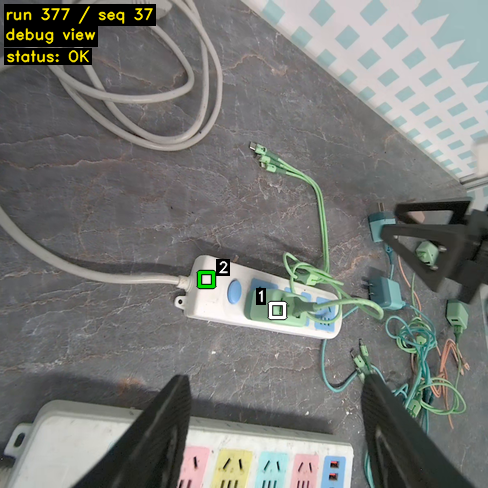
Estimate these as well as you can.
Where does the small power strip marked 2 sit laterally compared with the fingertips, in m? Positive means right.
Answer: -0.057
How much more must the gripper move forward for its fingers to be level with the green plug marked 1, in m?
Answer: 0.116
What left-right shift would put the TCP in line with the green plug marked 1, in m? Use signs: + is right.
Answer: 0.005
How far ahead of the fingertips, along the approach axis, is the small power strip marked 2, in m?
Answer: 0.139
